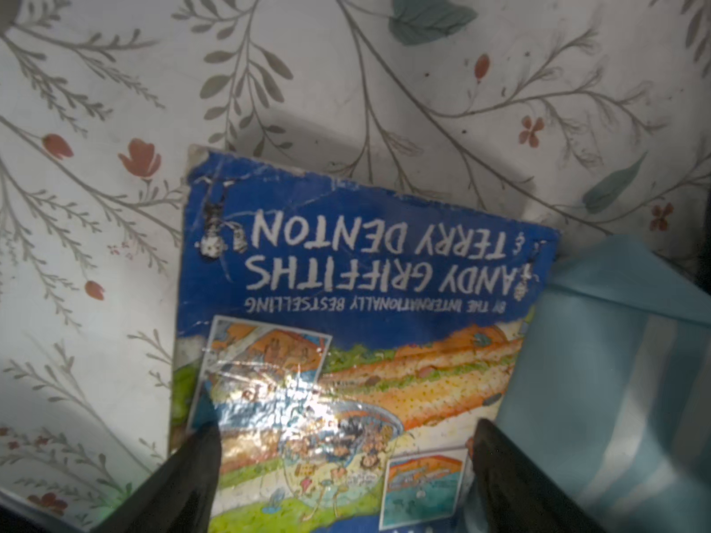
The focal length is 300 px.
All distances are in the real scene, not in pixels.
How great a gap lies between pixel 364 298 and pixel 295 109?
67 mm

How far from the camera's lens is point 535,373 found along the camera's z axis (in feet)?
0.417

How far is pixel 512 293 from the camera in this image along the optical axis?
0.380ft

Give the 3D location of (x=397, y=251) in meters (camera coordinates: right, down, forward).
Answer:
(0.014, -0.004, 0.097)

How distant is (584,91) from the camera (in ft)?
0.416

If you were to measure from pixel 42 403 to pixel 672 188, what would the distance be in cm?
29.2

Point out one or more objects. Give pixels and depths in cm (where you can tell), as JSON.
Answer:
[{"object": "floral cloth", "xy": [57, 231], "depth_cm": 10.0}, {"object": "worn blue paperback book", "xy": [356, 299], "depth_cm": 9.8}, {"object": "pale blue pouch", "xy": [638, 391]}]

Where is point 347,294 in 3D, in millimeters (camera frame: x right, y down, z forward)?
(-3, 8, 97)

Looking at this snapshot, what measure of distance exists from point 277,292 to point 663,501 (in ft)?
0.493

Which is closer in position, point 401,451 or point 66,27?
point 66,27

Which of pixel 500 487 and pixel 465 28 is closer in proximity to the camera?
pixel 500 487

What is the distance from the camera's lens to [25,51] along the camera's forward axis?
0.087 m

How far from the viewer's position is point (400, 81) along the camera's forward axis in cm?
11.1

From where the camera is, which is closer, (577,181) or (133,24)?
(133,24)

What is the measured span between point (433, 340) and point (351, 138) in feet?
0.255

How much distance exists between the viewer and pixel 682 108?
13.8 centimetres

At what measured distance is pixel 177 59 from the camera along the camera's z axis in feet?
0.312

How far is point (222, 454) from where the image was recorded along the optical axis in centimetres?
9.6
